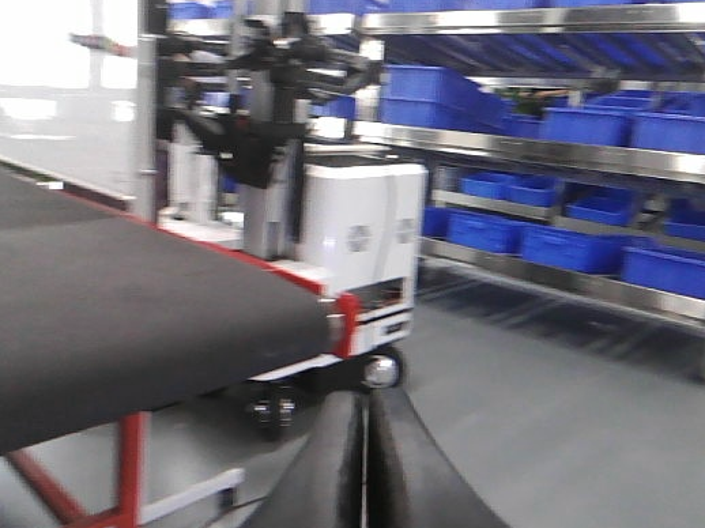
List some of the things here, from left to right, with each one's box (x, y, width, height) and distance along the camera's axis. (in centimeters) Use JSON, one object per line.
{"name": "blue plastic bin", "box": [380, 98, 98, 34], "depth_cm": 344.8}
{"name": "blue plastic bin", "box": [448, 211, 77, 43], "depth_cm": 333.7}
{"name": "blue plastic bin", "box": [521, 225, 112, 50], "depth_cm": 308.7}
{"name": "blue plastic bin", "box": [540, 108, 92, 38], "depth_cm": 289.0}

